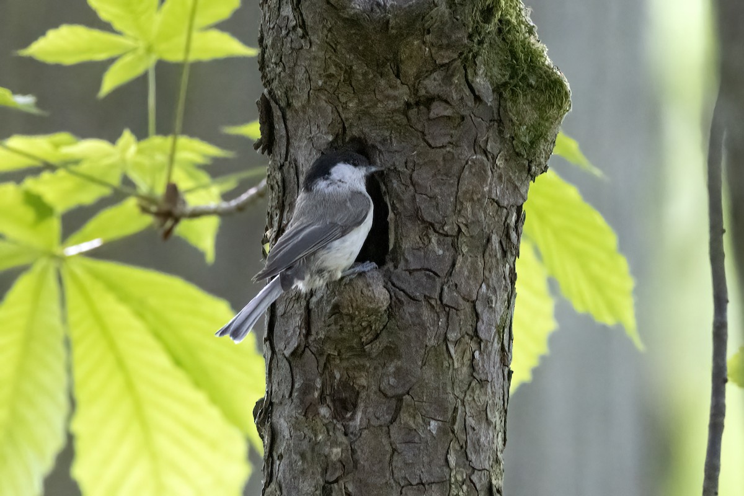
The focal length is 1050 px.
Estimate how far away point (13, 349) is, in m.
0.523
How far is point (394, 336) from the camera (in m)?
0.476
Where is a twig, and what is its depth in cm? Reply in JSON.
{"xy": [208, 209], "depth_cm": 56.9}
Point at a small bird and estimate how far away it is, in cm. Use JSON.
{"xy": [315, 235], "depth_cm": 51.4}
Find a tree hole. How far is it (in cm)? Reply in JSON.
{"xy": [378, 226], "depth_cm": 56.4}
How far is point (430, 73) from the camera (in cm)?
49.4
